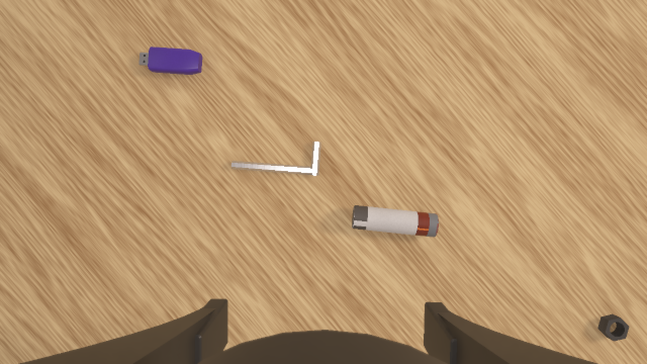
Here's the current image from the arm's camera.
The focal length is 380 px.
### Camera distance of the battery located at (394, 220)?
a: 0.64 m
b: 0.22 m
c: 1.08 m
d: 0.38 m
b

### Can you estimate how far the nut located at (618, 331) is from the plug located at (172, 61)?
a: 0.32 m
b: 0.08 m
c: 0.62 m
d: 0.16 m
a

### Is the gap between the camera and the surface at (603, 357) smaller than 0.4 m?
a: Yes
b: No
a

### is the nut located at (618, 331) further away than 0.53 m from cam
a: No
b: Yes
a

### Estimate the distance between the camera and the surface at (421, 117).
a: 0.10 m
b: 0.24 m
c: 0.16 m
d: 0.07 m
b

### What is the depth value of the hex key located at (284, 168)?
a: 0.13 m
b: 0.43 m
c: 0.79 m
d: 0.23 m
d

